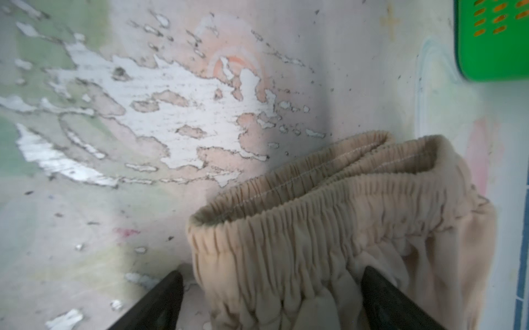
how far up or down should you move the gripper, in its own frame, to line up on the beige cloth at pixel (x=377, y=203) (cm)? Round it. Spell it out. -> three centimetres up
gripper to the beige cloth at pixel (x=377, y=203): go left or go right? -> right
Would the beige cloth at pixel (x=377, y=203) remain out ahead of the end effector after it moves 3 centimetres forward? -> no
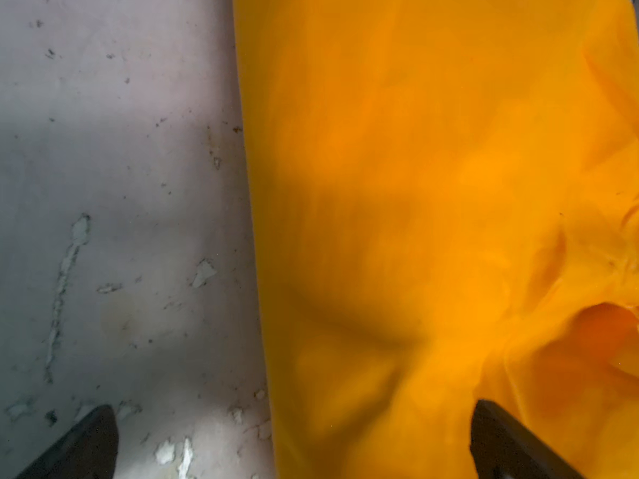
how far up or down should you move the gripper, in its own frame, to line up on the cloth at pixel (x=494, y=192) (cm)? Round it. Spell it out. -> four centimetres up
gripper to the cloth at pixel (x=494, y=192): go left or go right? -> right
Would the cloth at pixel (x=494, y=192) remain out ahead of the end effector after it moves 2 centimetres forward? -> yes
